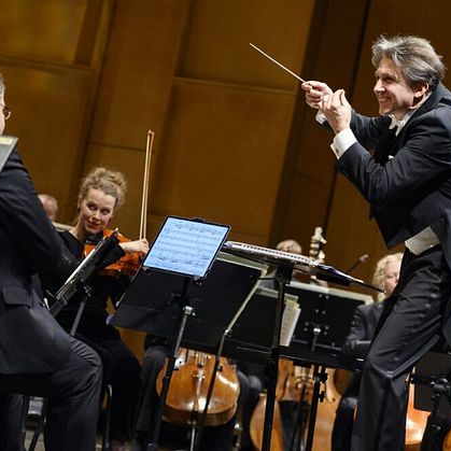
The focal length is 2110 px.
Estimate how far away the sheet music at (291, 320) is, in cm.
1046.9
